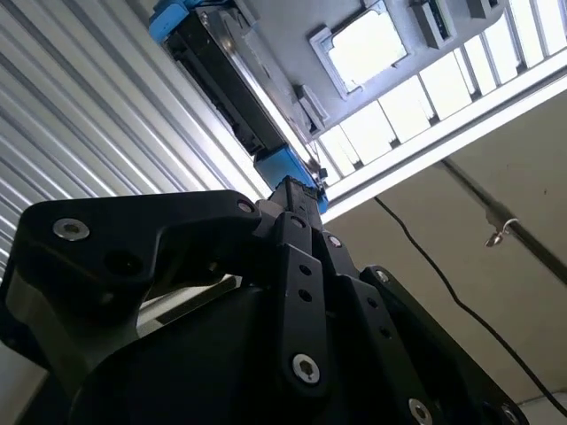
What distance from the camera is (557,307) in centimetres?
136.2

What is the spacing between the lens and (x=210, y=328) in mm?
74

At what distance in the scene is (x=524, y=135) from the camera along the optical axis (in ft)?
3.436

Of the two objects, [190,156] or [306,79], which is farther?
[190,156]

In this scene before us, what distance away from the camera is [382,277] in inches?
4.35

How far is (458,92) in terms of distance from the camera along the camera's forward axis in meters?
0.305

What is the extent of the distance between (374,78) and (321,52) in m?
0.049

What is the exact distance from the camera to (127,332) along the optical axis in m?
0.070

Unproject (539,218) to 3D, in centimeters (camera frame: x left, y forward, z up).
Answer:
(-90.3, 121.8, -2.7)

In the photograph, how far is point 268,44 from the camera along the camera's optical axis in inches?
10.88

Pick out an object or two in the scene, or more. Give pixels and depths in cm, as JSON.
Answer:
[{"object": "disk", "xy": [227, 80], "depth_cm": 15.2}]

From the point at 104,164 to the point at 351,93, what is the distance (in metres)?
0.241

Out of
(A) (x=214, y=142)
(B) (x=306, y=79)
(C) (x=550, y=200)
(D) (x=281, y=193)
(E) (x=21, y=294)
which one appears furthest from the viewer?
(C) (x=550, y=200)

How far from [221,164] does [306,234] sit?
0.789 feet

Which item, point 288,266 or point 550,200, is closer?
point 288,266

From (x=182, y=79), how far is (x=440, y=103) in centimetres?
22.7

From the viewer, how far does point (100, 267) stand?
68 mm

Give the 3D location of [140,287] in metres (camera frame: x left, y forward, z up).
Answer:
(0.028, 0.070, -0.015)
